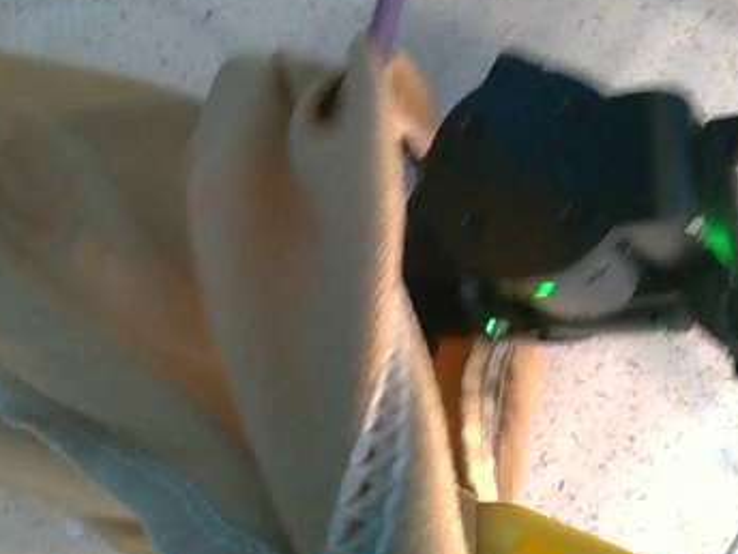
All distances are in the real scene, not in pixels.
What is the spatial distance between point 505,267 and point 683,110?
0.057 metres

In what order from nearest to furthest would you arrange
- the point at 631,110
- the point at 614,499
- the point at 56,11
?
the point at 631,110 < the point at 614,499 < the point at 56,11

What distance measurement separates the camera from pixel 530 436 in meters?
0.450

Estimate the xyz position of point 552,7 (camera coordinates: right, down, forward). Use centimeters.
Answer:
(11.4, -16.8, 50.4)

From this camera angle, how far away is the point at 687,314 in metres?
0.256

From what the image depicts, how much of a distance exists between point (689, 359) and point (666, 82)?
17.2 centimetres

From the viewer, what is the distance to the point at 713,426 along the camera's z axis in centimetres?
46.0

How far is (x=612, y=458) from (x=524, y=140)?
294 mm

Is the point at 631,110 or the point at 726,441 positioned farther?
the point at 726,441

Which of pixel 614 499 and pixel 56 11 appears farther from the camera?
pixel 56 11

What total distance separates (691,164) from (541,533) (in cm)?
13.5

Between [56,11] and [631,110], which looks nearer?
[631,110]

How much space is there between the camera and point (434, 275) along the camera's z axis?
286mm

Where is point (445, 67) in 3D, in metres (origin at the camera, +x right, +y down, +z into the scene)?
(0.046, -0.124, 0.490)

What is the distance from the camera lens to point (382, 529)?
0.260ft

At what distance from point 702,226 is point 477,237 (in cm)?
5.5

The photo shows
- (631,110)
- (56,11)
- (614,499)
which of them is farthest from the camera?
(56,11)

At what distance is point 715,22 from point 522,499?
32.3cm

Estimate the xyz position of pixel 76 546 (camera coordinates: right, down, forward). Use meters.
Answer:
(-0.140, 0.129, 0.424)

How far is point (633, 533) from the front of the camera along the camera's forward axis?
44.4cm

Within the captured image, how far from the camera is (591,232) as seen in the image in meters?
0.193

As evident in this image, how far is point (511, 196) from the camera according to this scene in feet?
0.678

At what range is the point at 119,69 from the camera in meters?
0.474
